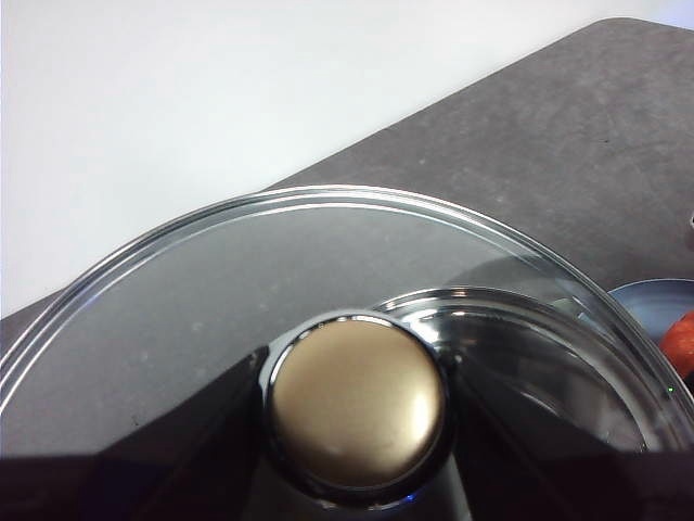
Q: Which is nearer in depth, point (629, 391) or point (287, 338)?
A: point (287, 338)
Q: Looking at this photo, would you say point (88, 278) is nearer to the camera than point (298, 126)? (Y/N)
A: Y
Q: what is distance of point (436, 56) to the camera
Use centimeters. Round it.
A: 84
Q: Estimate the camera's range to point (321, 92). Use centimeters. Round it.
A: 76
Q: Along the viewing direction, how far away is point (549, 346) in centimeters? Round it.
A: 17
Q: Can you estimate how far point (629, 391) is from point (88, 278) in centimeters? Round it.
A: 19
